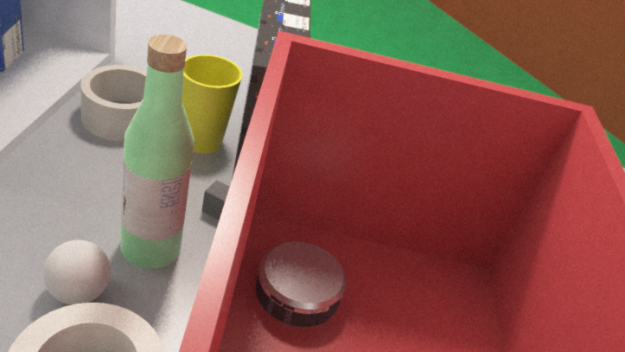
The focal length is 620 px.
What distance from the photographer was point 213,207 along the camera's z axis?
2.192 feet

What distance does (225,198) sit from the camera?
65.9cm

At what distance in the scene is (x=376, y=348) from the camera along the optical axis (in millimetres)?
588

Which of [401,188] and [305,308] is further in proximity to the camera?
[401,188]

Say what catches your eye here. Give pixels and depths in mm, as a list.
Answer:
- bottle (157, 161): 520 mm
- can (300, 284): 582 mm
- cup (209, 99): 699 mm

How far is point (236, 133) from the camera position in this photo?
2.639ft

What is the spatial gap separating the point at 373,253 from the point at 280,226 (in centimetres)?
10.7

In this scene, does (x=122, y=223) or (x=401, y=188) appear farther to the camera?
(x=401, y=188)

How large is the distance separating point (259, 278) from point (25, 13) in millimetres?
540

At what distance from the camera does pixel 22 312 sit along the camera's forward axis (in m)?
0.536

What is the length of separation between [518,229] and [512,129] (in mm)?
119

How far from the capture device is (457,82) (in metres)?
0.568

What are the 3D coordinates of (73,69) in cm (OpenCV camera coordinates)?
(-31.4, -14.0, 80.8)

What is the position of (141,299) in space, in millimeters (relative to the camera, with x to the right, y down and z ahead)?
(-159, 115, 574)

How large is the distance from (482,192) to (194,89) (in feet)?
1.084

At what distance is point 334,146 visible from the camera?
0.624 m

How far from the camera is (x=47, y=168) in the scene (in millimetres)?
679
